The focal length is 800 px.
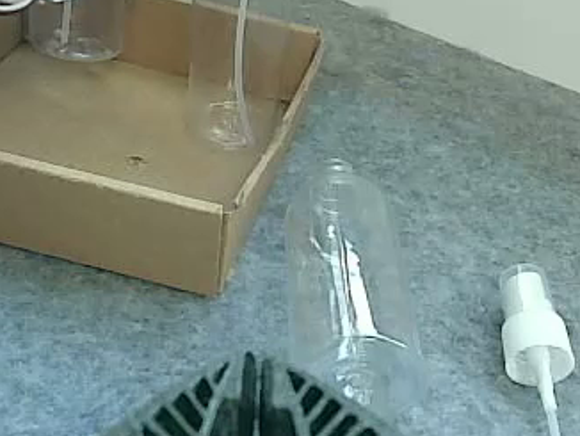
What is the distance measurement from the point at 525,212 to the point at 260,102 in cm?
12.7

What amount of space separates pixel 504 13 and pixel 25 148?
271mm

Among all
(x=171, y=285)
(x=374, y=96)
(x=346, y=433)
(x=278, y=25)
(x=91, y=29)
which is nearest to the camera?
(x=346, y=433)

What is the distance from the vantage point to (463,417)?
0.854 feet

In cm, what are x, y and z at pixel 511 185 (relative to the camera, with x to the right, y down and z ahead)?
(10.2, -1.5, 36.7)

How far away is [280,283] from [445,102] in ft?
0.563

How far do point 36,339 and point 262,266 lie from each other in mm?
85

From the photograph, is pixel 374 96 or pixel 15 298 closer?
pixel 15 298

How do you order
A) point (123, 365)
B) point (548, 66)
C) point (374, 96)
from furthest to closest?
point (548, 66) → point (374, 96) → point (123, 365)

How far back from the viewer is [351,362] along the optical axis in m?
0.273

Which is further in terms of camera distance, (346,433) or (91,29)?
(91,29)

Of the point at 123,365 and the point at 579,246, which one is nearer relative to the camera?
the point at 123,365

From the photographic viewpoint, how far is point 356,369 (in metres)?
0.270

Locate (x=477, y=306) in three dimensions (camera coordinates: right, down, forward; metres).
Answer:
(0.071, 0.034, 0.301)

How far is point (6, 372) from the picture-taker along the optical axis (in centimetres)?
25.4

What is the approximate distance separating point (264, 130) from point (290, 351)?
0.416ft

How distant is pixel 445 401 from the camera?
26.4cm

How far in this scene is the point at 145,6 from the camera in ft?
1.272

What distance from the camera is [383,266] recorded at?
0.313 m

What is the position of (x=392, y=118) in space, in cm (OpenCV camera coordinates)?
(5.1, -5.0, 40.1)

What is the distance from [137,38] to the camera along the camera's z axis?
0.398m

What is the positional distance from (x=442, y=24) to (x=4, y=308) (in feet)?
1.022

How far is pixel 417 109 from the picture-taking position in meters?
0.410
